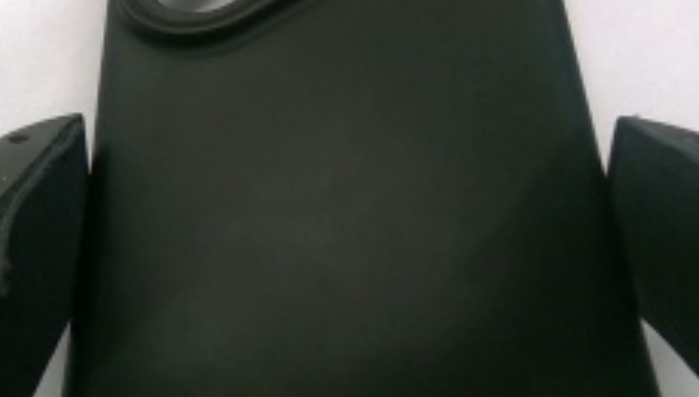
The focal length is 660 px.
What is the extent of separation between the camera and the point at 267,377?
77 millimetres

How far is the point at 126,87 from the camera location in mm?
90

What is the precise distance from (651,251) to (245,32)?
0.060 m

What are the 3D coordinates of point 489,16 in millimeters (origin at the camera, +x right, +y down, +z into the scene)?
(20, -27, 98)

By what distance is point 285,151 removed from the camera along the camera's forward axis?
0.289 ft

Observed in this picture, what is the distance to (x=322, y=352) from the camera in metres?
0.079

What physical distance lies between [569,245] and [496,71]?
0.085 ft

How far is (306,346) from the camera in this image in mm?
79

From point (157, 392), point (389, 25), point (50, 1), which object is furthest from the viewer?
point (50, 1)

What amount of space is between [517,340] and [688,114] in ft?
0.217

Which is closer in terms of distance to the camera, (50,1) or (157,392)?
(157,392)

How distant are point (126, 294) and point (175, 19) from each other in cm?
3.9

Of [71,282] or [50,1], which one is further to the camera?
[50,1]

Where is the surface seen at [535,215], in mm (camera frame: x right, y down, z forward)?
(23, 2, 87)

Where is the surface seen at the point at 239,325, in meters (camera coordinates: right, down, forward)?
(-0.013, 0.015, 0.079)

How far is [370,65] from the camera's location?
0.093m

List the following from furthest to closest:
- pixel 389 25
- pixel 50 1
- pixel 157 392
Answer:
pixel 50 1, pixel 389 25, pixel 157 392

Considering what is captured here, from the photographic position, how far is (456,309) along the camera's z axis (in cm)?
8.2

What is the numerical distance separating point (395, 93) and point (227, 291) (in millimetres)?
35

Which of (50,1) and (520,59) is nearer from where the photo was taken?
(520,59)

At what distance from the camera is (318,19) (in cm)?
9.5

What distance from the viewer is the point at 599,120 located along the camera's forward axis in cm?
12.1
